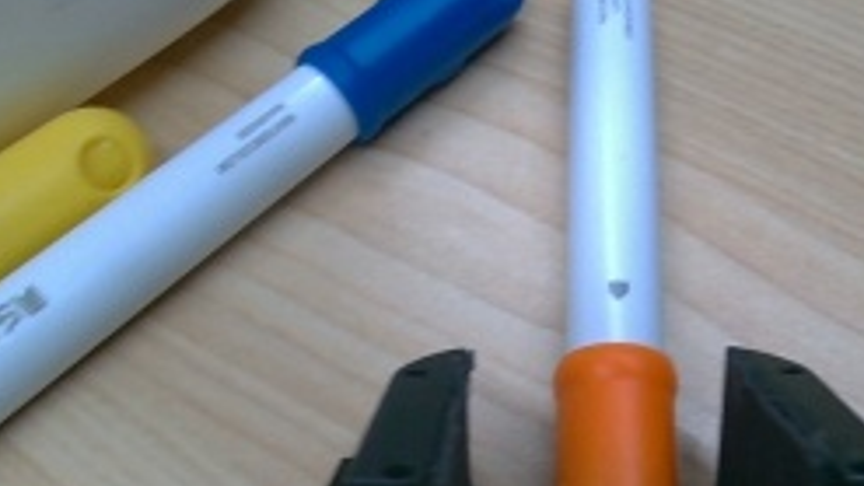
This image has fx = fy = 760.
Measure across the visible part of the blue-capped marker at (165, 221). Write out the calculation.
Actual size ≈ 1.4 cm
Opposite edges: (137, 183), (194, 259)
Apparent size = √((194 − 137)² + (259 − 183)²) = 95 px
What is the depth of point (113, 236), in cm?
11.0
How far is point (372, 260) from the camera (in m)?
0.127
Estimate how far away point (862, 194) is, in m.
0.134
